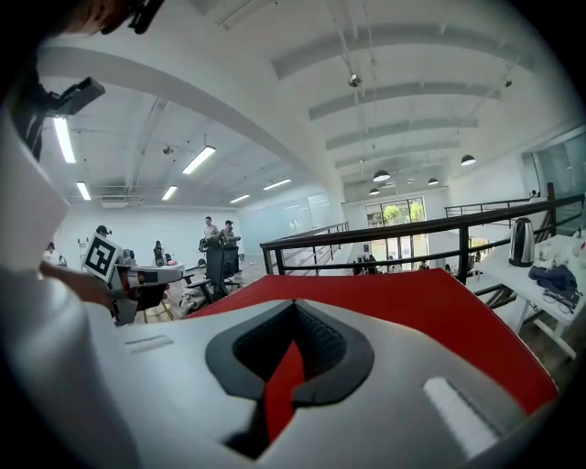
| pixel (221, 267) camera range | 1.4 m |
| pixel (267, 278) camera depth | 1.0 m |
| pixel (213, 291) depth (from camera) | 1.3 m |
